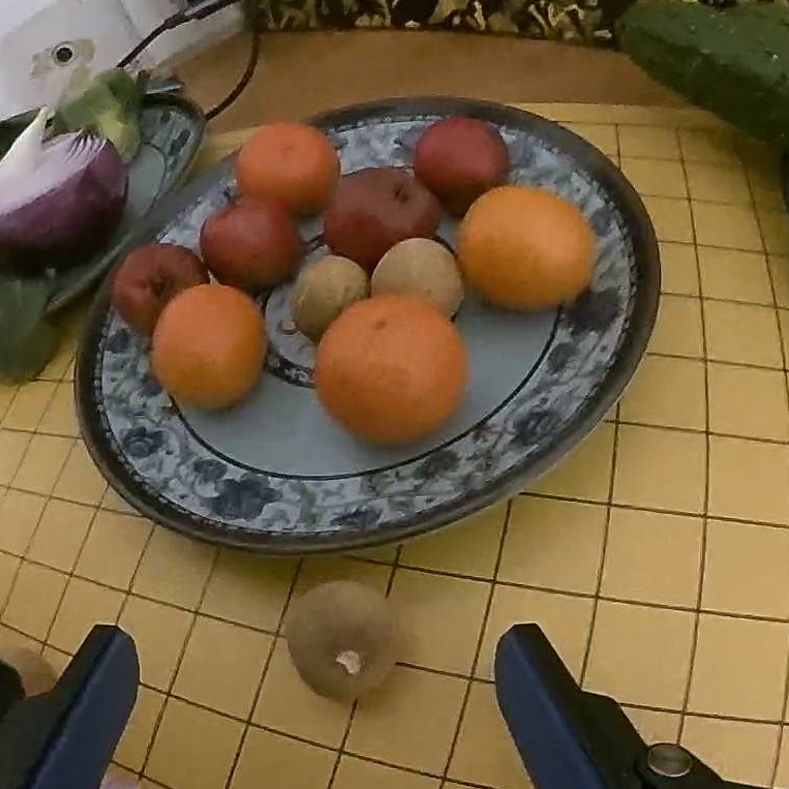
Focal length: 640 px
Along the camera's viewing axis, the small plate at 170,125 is 28 cm out.
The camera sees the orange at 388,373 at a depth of 13 cm.
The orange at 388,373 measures 3 cm across.
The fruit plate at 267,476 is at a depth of 16 cm.
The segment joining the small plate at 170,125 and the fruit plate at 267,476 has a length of 22 cm.
